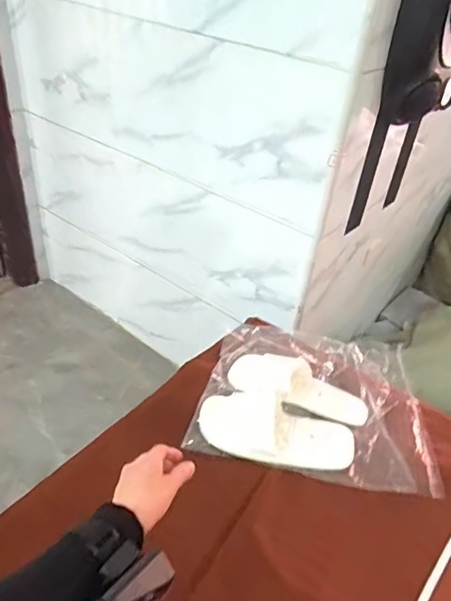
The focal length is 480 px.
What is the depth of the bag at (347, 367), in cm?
77.8
